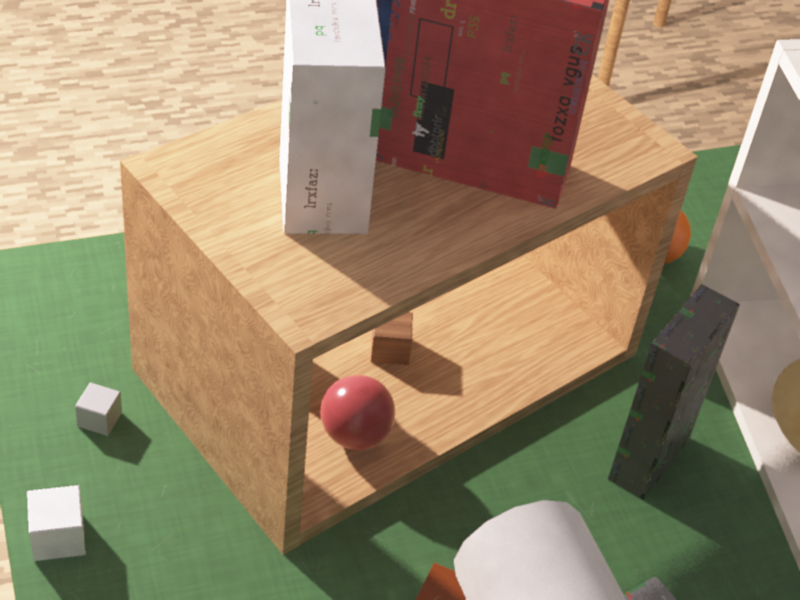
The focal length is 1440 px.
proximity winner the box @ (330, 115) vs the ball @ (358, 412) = box
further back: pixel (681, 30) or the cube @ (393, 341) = pixel (681, 30)
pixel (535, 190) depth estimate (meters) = 1.2
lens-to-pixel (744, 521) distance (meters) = 1.3
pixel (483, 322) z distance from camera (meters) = 1.4
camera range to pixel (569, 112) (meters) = 1.1
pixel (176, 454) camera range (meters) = 1.3
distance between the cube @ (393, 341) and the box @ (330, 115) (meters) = 0.3
